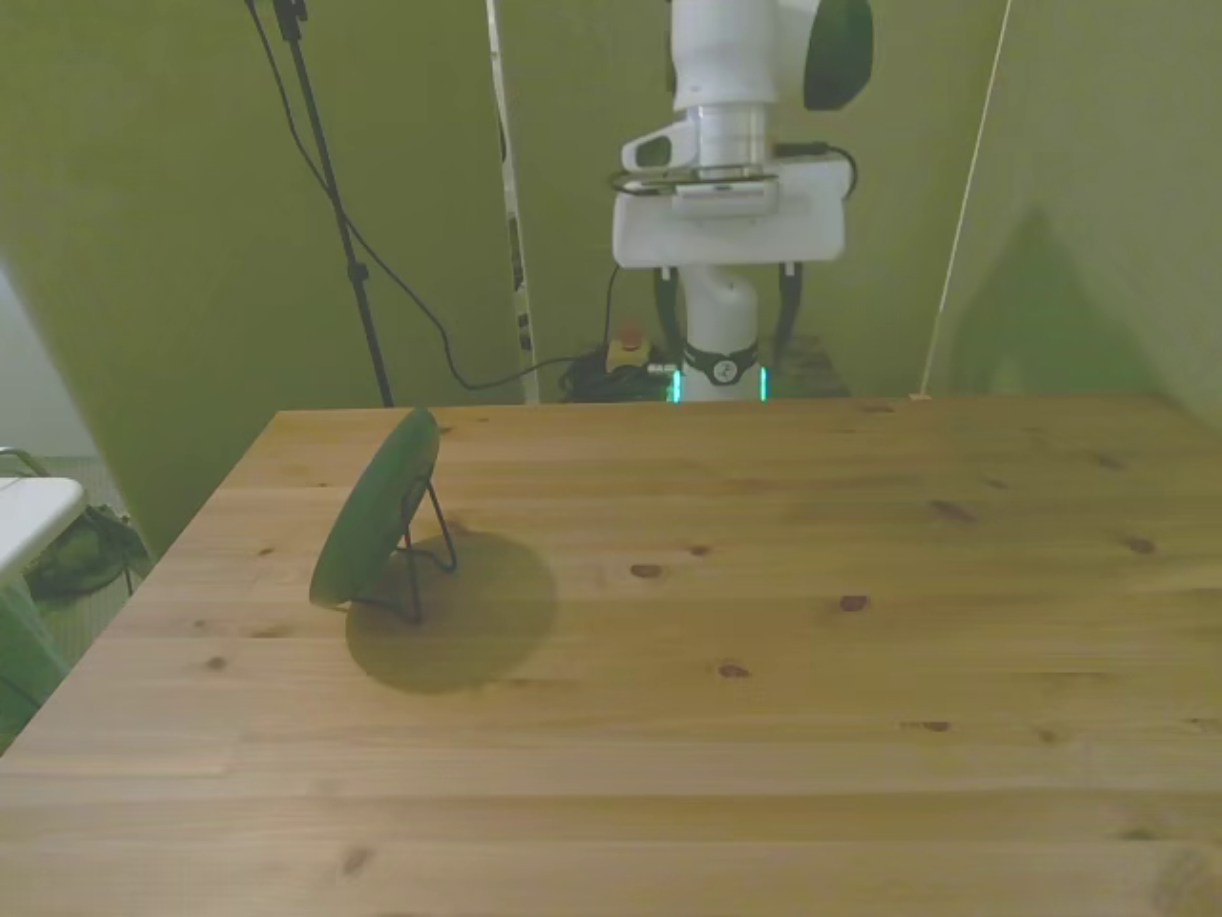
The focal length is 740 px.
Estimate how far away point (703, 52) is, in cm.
56.6
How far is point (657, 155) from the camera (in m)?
0.601
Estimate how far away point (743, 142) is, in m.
0.581
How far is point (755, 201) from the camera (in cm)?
61.5
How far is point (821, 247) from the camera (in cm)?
61.4
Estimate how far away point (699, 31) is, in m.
0.560
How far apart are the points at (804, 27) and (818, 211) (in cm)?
15.7
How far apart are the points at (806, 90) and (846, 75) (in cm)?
3.4
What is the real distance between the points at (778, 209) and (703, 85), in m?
0.113
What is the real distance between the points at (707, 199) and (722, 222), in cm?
2.3
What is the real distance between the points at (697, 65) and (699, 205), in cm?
10.4
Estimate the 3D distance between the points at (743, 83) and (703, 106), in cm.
3.4
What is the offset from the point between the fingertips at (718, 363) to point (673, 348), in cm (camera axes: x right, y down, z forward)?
-4.3, -1.3, -0.7
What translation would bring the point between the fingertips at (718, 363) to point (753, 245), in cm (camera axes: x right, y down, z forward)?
2.1, -9.2, -5.6
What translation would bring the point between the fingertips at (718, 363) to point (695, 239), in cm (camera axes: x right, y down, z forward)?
-2.7, -9.9, -4.8
